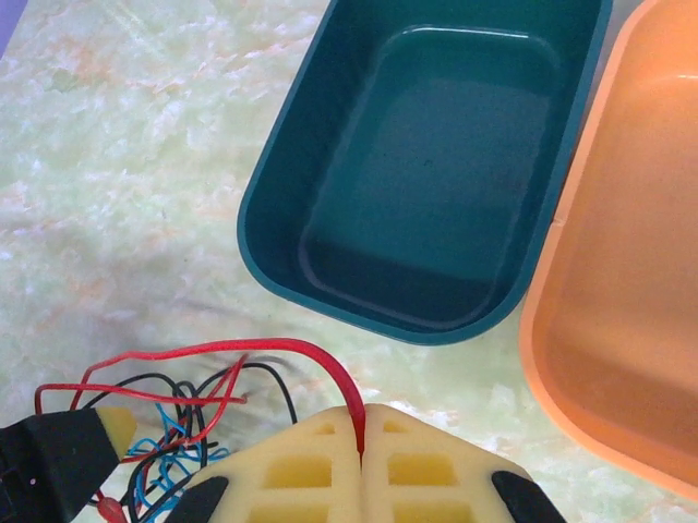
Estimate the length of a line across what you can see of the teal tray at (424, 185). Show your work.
Physical size ~ 16.5 cm
Edges: (286, 97), (561, 188)
Size in the image = sqrt((561 - 286)**2 + (188 - 97)**2) = 290 px
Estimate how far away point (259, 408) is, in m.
0.282
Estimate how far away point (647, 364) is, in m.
0.222
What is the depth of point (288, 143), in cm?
26.6
